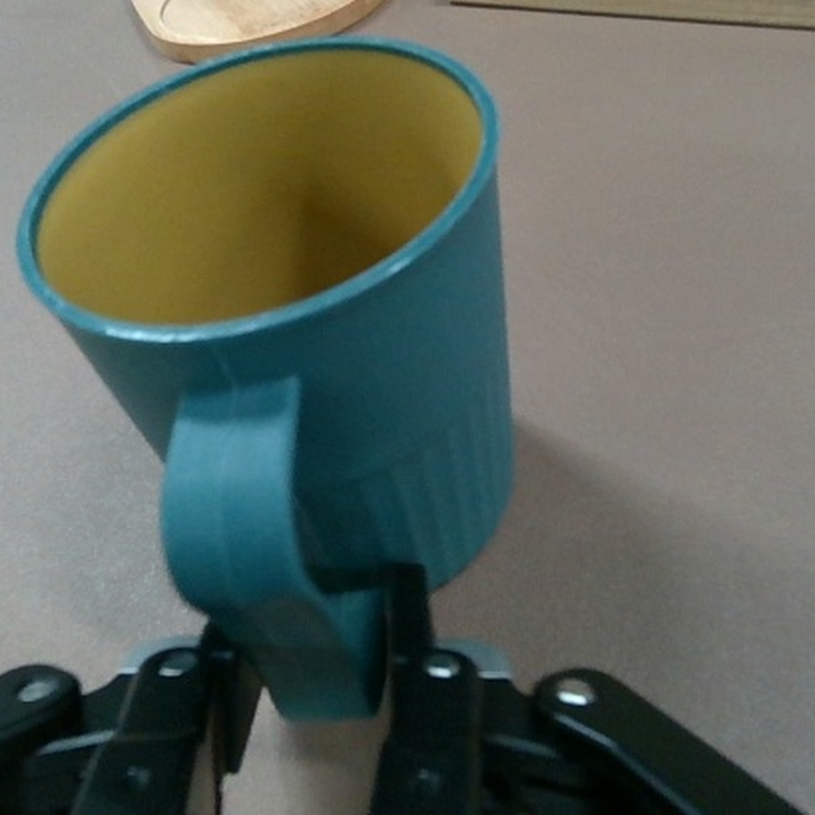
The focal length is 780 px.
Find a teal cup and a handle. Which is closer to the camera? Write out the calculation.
Teal cup: pixel (262, 246), depth ≈ 17.7 cm
Handle: pixel (311, 640), depth ≈ 11.2 cm
Comparison: 11.2 < 17.7
Closer: handle
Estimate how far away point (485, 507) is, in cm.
16.3
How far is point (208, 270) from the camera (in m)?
0.17
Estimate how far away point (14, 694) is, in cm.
10.9
